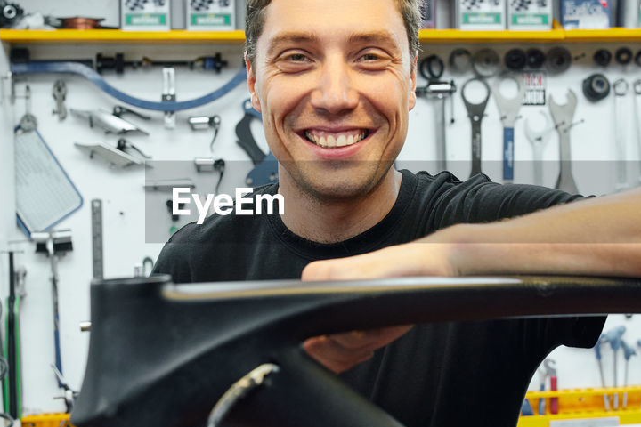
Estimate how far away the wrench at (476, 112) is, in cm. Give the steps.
Edges: (471, 78), (481, 171)
Physical size across the view ≈ 34.6 cm
Apparent size = √((481 − 471)² + (171 − 78)²) = 94 px
Focal length ≈ 690 px
Distance = focal length × physical size ÷ apparent size = 690 × 34.6 ÷ 94 = 254.0 cm
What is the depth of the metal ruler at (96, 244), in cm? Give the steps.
Edges: (96, 199), (98, 279)
Physical size across the view ≈ 28.3 cm
Apparent size = √((98 − 96)² + (279 − 199)²) = 80 px
Distance = focal length × physical size ÷ apparent size = 690 × 28.3 ÷ 80 = 244.1 cm
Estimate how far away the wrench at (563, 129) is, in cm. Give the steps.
Edges: (570, 90), (571, 193)
Physical size across the view ≈ 38.5 cm
Apparent size = √((571 − 570)² + (193 − 90)²) = 103 px
Distance = focal length × physical size ÷ apparent size = 690 × 38.5 ÷ 103 = 257.9 cm
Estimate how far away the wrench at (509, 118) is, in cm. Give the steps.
Edges: (508, 76), (508, 181)
Physical size across the view ≈ 38.8 cm
Apparent size = 181 − 76 = 105 px
Distance = focal length × physical size ÷ apparent size = 690 × 38.8 ÷ 105 = 255.0 cm
